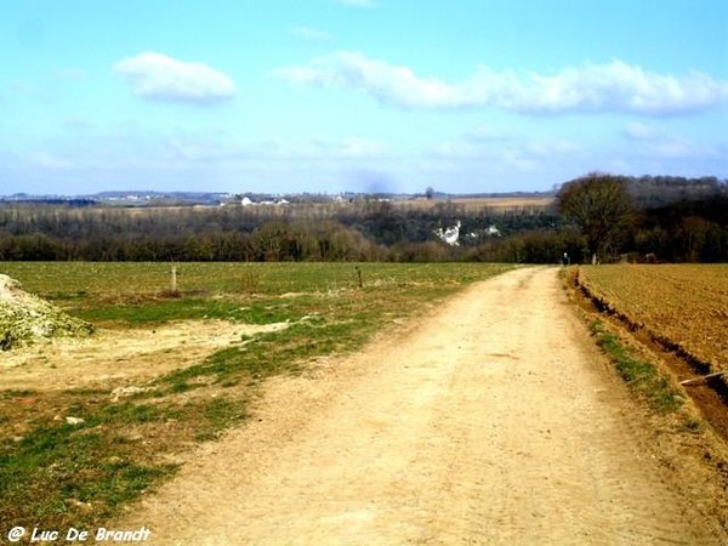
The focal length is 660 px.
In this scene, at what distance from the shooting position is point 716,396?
36.5 ft

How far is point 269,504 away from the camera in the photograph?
6.43 meters

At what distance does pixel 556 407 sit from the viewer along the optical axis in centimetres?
1015

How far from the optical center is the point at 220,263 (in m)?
73.9

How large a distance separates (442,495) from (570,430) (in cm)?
311

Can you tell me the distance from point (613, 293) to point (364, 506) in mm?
26593

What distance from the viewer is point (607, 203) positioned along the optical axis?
243 feet

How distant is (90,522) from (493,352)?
10.1 metres

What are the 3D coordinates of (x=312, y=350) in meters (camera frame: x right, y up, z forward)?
(-1.15, -1.72, 14.75)

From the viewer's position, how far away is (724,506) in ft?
21.0

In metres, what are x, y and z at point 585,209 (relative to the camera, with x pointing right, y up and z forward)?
(25.37, 7.30, 75.88)

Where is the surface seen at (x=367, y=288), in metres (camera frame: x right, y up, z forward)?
(0.15, -0.75, 32.75)

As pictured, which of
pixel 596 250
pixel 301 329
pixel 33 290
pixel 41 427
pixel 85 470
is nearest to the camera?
pixel 85 470

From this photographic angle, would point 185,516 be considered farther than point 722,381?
No

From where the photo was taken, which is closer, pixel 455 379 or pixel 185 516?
pixel 185 516

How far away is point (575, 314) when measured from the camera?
21.8 meters

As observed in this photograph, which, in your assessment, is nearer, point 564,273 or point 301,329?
point 301,329

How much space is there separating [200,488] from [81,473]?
4.67ft

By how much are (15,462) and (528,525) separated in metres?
5.77

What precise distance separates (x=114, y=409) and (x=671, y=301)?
2336 cm

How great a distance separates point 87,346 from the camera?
55.0ft

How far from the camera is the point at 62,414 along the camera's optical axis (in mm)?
9984

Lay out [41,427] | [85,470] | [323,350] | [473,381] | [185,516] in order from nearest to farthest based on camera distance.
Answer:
[185,516] → [85,470] → [41,427] → [473,381] → [323,350]
